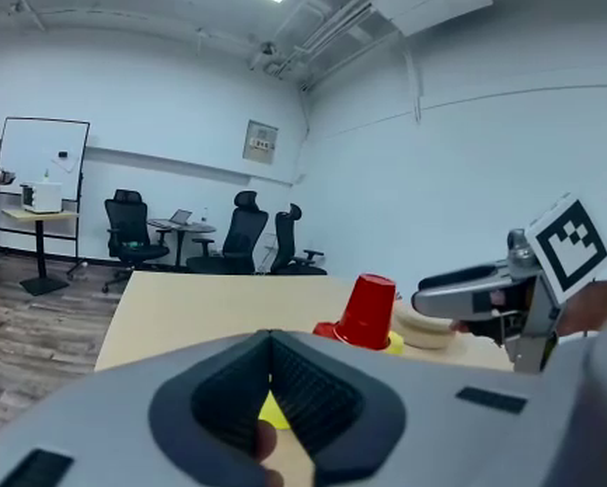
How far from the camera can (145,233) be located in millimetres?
2025

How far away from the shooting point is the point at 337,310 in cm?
70.7

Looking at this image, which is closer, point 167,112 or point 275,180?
point 167,112

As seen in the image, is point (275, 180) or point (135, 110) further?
point (275, 180)

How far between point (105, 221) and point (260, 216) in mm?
1953

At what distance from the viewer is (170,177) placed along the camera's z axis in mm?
2209

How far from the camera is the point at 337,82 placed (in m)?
2.410

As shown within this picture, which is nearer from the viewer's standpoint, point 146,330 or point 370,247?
point 146,330

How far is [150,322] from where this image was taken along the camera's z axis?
0.391 meters

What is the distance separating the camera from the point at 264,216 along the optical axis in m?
1.944

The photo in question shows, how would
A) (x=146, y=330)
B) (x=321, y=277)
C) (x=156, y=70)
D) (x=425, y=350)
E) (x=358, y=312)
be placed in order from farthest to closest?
(x=156, y=70) → (x=321, y=277) → (x=425, y=350) → (x=146, y=330) → (x=358, y=312)

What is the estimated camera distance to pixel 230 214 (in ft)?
9.022

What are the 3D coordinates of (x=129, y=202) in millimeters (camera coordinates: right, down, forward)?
(-1961, -443, 1874)

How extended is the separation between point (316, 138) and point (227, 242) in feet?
6.208

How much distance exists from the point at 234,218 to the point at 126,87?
2.128m

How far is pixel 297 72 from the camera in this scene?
2.511 meters

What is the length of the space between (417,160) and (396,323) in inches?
62.50

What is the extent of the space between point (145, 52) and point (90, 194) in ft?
6.342

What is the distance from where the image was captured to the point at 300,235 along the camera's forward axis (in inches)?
117.85

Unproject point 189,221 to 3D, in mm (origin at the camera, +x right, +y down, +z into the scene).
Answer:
(-1461, -279, 2460)

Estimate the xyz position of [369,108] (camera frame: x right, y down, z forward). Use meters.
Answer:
(0.763, -1.438, 2.041)

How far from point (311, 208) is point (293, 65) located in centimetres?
201.8

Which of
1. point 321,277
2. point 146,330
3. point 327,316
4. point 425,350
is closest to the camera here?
point 146,330
